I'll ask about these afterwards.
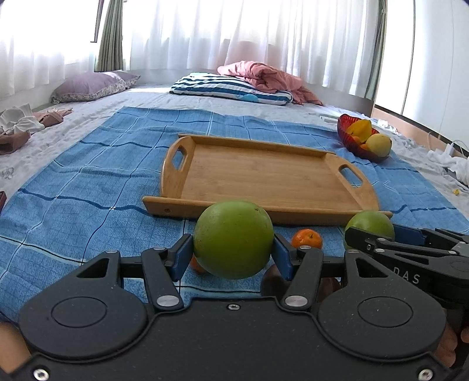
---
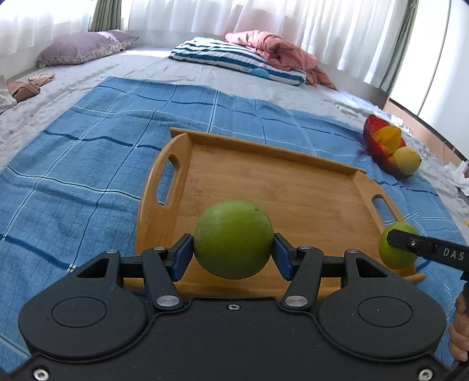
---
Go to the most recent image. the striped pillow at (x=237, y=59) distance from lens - 92.8 cm.
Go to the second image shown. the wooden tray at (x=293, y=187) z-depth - 30.9 cm.
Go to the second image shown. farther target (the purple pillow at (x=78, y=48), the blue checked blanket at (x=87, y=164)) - The purple pillow.
